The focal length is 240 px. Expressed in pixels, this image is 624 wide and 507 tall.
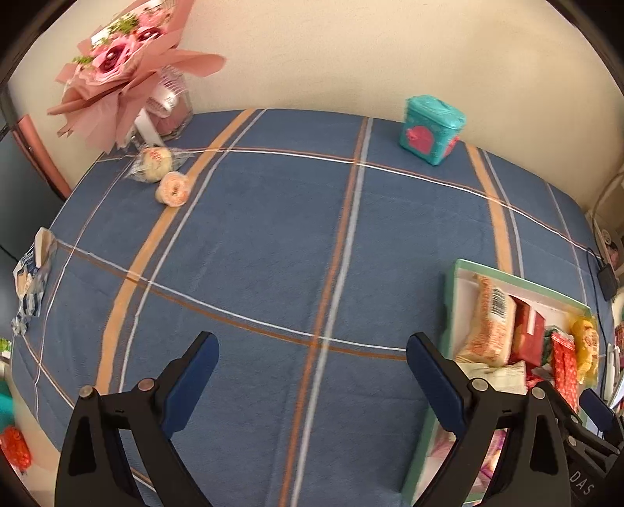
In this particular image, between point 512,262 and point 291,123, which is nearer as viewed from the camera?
point 512,262

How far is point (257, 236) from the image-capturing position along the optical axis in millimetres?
249

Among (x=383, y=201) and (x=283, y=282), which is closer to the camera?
(x=283, y=282)

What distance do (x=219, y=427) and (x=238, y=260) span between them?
0.538ft

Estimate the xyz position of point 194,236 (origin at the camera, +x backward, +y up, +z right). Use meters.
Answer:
(-0.253, 0.036, -0.135)

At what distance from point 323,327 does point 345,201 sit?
144 mm

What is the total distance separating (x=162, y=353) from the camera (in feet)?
0.64

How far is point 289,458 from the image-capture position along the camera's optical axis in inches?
6.03

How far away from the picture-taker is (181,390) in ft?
0.22

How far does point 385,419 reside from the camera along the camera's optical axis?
0.548 feet

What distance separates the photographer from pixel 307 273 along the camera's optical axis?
0.752 ft

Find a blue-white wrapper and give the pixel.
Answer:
(31, 281)

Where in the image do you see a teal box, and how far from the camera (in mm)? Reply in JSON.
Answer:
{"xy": [431, 131], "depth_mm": 261}

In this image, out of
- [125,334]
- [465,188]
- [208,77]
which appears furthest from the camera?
[208,77]

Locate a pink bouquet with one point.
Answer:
[125, 74]

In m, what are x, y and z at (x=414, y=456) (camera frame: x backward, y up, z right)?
(-0.144, -0.163, 0.089)

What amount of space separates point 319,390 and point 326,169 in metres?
0.25

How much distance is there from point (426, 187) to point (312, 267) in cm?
19.0

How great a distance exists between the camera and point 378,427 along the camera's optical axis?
6.45 inches

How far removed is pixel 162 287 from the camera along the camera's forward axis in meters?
0.23
